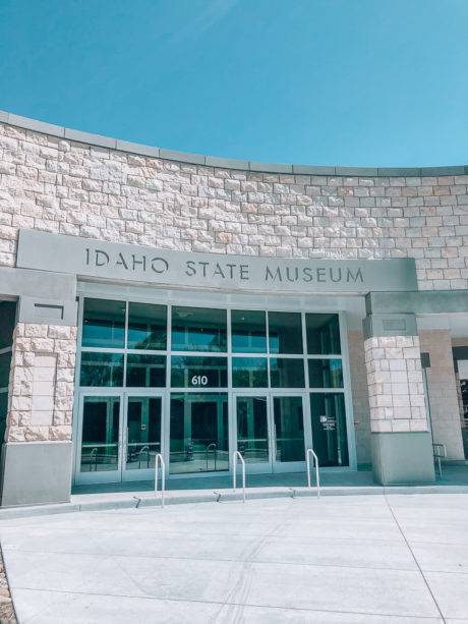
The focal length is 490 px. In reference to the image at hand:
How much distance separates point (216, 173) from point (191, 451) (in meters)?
6.92

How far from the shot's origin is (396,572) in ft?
16.6

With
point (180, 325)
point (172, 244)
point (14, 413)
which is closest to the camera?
point (14, 413)

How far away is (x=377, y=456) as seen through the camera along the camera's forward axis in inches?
434

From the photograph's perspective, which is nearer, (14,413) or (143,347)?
(14,413)

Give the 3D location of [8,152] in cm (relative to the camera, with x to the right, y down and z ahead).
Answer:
(-447, -317, 969)

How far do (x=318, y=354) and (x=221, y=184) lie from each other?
542cm

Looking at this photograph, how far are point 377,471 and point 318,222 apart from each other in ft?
19.5

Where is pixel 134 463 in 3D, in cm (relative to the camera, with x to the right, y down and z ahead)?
(-241, 368, 1186)

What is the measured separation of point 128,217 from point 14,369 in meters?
3.91

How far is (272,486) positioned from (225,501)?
5.00 ft

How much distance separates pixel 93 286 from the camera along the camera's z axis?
1076cm

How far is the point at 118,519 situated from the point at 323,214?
8055mm

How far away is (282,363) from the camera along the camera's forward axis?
44.3ft

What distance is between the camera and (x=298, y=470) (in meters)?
13.1

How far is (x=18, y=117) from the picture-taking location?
989cm

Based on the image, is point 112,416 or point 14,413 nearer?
point 14,413

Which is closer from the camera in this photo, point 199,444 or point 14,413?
point 14,413

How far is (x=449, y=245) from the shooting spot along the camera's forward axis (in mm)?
11836

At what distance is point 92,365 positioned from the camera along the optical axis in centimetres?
1181

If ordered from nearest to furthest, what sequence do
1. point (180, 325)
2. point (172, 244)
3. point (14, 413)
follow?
1. point (14, 413)
2. point (172, 244)
3. point (180, 325)

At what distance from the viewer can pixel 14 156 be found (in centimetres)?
973

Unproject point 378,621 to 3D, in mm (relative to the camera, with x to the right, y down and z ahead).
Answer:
(1152, 2458, 3881)
